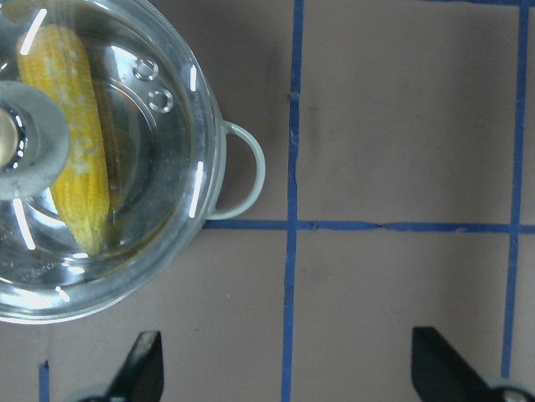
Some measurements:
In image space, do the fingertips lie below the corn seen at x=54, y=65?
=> yes
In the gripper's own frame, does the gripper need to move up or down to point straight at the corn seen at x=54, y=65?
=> up
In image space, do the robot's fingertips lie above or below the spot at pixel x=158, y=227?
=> below
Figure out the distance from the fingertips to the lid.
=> 277mm
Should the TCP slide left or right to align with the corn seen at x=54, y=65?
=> left
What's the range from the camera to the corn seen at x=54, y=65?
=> 306mm
